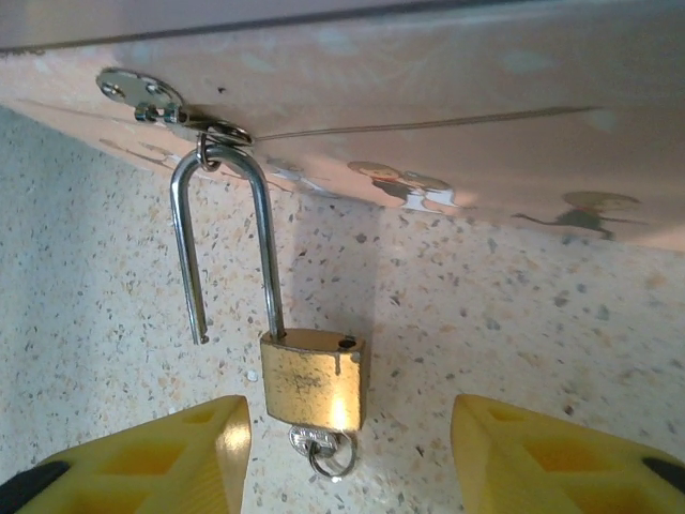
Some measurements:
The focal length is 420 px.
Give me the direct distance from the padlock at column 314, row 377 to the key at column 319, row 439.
29 mm

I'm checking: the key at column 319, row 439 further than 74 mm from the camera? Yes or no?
yes

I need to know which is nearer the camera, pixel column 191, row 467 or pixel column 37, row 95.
pixel column 191, row 467

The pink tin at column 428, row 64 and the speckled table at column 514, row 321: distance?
82 mm

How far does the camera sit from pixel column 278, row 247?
156 mm

